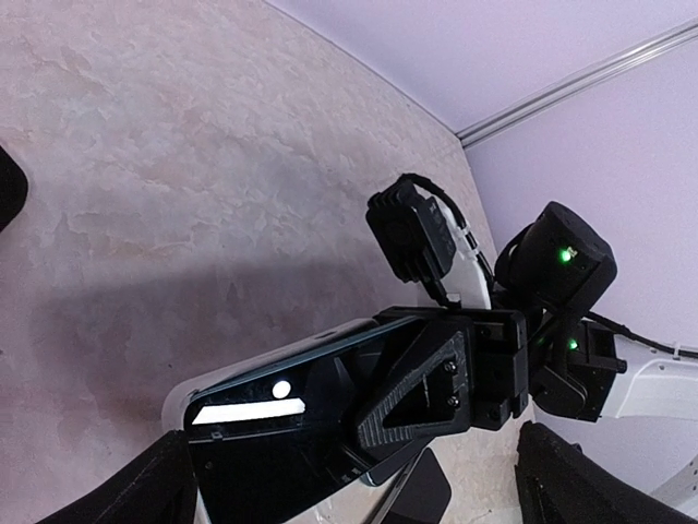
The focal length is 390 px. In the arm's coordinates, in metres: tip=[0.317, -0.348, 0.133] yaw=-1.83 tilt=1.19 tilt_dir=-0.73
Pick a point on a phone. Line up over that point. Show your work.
Phone: pixel (418, 499)
Spot straight below the gripper: (241, 452)
Gap right in the picture ≈ 0.211 m
Gap up in the picture ≈ -0.039 m
Picture right, in the arm's axes = (cos(yaw), sin(yaw)) = (cos(-1.83), sin(-1.83)) = (-0.256, -0.967)
Picture up, in the arm's axes = (-sin(yaw), cos(yaw)) = (0.967, -0.256)
Move = gap right * picture right + gap up * picture up = 0.211 * (-0.256, -0.967) + (-0.039) * (0.967, -0.256) = (-0.092, -0.194) m
Target = tip + move = (0.317, -0.348) + (-0.092, -0.194) = (0.225, -0.542) m
Length of the move = sqrt((-0.092)^2 + (-0.194)^2) = 0.215 m
Lined up already (within 0.02 m)? 0.215 >= 0.02, so no
